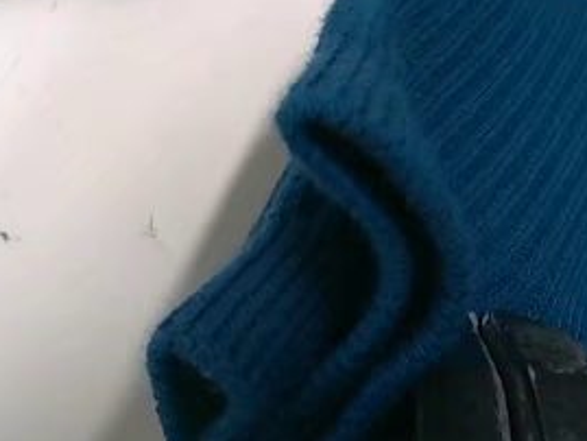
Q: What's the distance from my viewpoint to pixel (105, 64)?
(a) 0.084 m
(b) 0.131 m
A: b
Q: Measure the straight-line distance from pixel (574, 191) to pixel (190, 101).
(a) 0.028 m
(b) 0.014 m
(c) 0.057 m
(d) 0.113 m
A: c
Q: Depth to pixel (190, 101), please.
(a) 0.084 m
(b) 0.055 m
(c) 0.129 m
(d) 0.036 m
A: c
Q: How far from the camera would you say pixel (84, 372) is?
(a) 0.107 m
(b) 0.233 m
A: a
